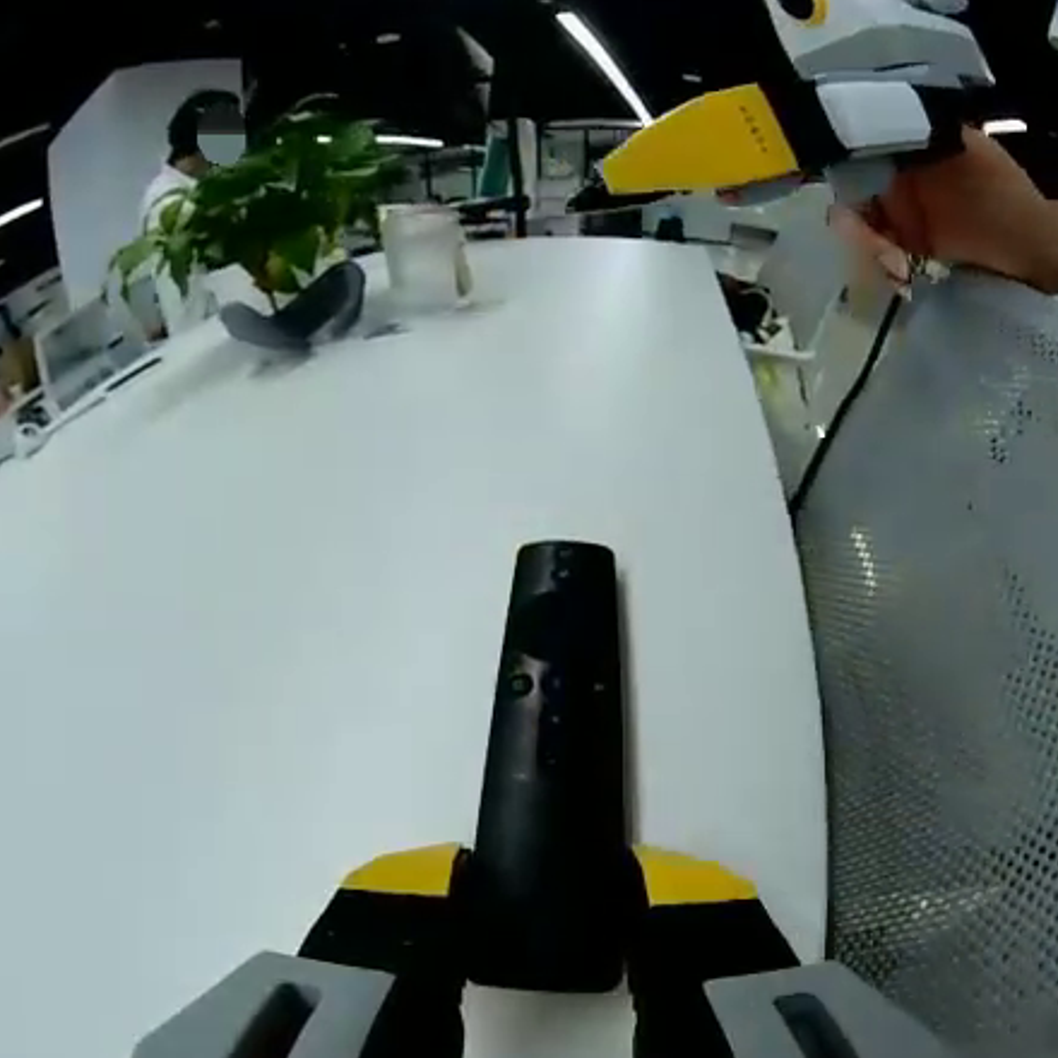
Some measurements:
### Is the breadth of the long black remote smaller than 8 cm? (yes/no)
yes

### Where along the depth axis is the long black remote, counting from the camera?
9.9 cm

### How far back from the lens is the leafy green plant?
37.8 cm

